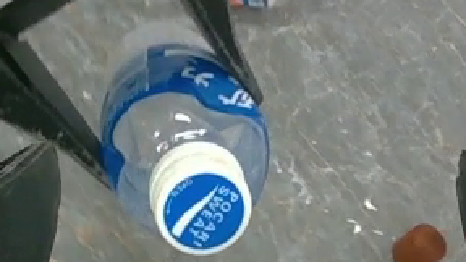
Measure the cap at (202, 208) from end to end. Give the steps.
Real span ≈ 3.5 cm
Edges: (180, 144), (218, 251)
Span in pixels = √((218 - 180)² + (251 - 144)²) = 114 px
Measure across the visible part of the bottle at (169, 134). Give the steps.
Real span ≈ 6.4 cm
Edges: (102, 114), (267, 164)
Span in pixels = √((267 - 102)² + (164 - 114)²) = 172 px
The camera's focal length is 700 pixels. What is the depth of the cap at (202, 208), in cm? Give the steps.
Distance from the camera = focal length · real span / span in pixels = 700 · 3.5 / 114 = 21.5 cm
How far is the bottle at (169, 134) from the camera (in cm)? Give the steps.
Distance from the camera = focal length · real span / span in pixels = 700 · 6.4 / 172 = 26.0 cm
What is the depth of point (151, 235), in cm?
45.7
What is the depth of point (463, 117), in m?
0.627
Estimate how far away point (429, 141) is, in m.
0.594
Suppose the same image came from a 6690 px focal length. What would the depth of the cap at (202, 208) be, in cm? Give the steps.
Distance from the camera = focal length · real span / span in pixels = 6690 · 3.5 / 114 = 205.4 cm
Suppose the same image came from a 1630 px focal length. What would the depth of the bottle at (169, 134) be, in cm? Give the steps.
Distance from the camera = focal length · real span / span in pixels = 1630 · 6.4 / 172 = 60.7 cm
